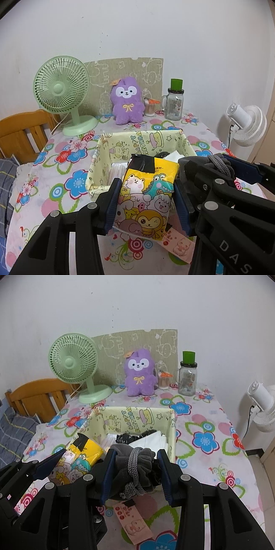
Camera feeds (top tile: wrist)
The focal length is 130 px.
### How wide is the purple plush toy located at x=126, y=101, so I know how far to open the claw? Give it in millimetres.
I'd put it at 128 mm.

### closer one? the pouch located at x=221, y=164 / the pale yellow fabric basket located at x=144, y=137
It looks like the pouch is nearer.

